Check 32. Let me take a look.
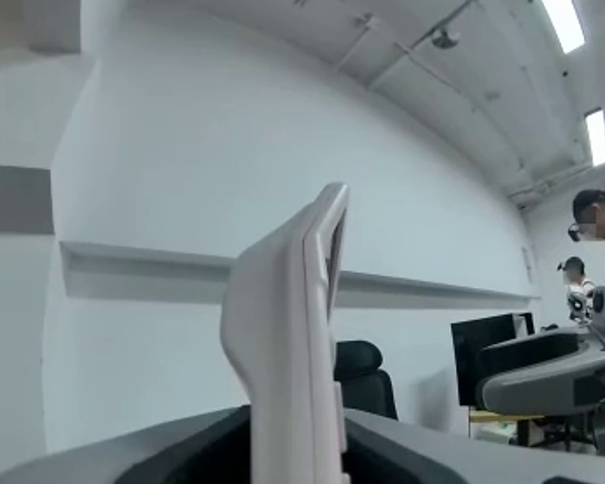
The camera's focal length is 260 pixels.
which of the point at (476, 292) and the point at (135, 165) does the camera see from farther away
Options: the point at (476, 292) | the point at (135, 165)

the point at (476, 292)

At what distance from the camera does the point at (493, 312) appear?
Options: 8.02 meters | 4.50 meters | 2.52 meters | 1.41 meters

2.52 meters

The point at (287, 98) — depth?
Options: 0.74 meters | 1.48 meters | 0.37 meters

1.48 meters

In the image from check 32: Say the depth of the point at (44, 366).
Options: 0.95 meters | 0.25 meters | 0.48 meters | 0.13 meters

0.48 meters

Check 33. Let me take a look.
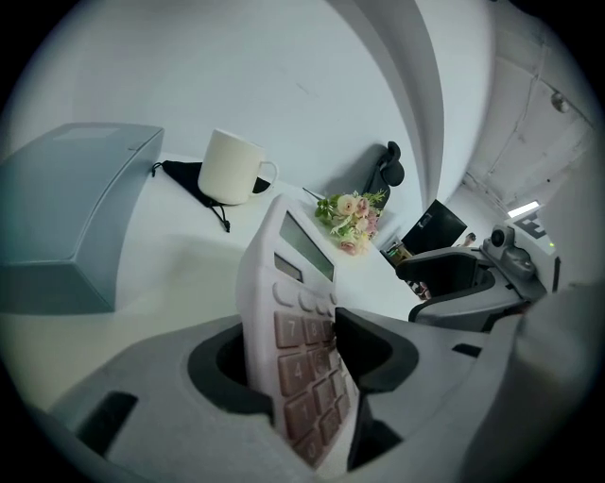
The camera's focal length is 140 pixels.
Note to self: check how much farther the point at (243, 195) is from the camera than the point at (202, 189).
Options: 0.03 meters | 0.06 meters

0.03 meters

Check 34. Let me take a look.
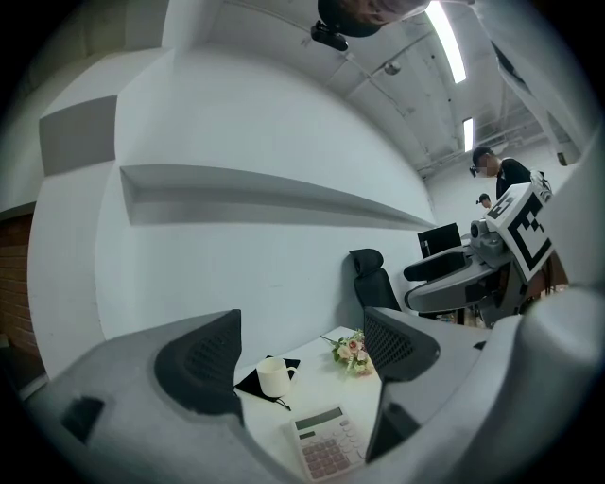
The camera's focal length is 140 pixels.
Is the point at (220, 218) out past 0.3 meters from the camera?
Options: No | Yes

Yes

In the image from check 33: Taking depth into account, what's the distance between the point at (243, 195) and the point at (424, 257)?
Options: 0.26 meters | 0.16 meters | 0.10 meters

0.26 meters

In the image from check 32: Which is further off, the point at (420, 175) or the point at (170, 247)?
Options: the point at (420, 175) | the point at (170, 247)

the point at (420, 175)

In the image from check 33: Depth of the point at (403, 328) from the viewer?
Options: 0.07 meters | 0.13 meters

0.07 meters

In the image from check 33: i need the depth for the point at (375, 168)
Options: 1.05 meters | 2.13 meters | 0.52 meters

0.52 meters

